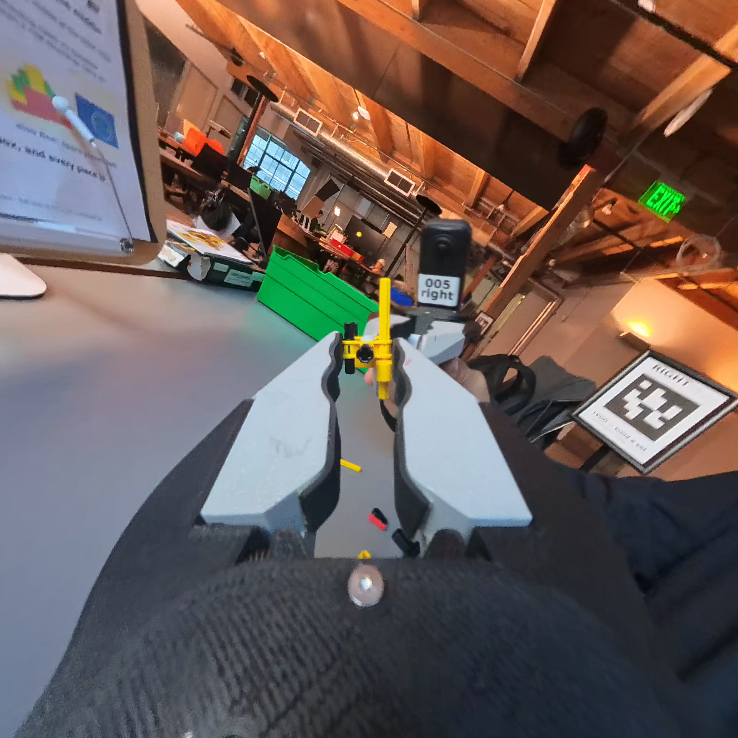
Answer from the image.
Who's closer to the camera, the spot at (208,514) or the spot at (523,19)? The spot at (208,514)
Report the depth value at the spot at (678,98). 240.2 cm
Can you estimate how far the spot at (103,50) is from the spot at (562,33)? 421.2 cm
For my depth test, please say which of the spot at (103,50) and the spot at (264,405) is the farther object. The spot at (103,50)
In terms of distance to the camera, which is greater: the spot at (77,446) or the spot at (562,33)? The spot at (562,33)
Now find how far the spot at (208,514) is from the spot at (678,98). 398.9 cm
